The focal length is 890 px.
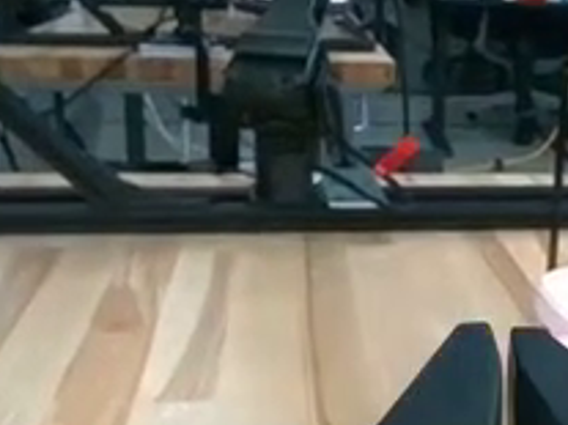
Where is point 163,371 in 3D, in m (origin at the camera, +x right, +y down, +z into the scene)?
(-0.066, 0.091, 0.531)

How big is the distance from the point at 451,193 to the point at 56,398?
0.419 m

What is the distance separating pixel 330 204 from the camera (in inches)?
30.22

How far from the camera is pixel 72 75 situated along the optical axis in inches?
65.91

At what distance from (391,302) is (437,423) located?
1.797 feet

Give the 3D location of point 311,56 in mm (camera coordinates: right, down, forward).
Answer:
(24, -123, 712)

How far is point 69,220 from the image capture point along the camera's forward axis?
0.765 m

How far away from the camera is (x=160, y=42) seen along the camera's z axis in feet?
5.708

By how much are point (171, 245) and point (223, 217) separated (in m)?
0.053

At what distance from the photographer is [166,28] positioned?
180.0 centimetres

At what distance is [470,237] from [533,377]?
673 millimetres

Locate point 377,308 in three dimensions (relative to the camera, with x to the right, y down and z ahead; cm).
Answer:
(6.5, 6.5, 60.8)

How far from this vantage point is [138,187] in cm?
79.6

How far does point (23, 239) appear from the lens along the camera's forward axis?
0.748 meters

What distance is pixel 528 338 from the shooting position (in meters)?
0.098

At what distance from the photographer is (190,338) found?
573 millimetres
